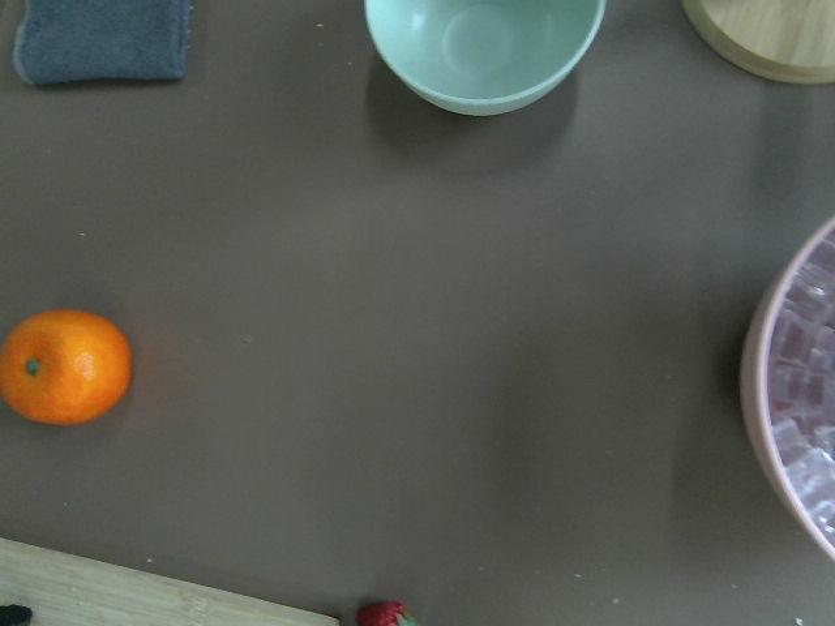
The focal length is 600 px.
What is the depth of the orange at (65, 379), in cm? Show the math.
Physical span ≈ 6.9 cm
Edge pixels: (65, 311), (65, 424)
Apparent span = 424 − 311 = 113 px
Distance from the camera = focal length × physical span ÷ apparent span = 600 × 6.9 ÷ 113 = 36.6 cm
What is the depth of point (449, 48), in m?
0.390
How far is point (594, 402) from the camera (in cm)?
36.0
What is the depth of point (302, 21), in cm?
41.3
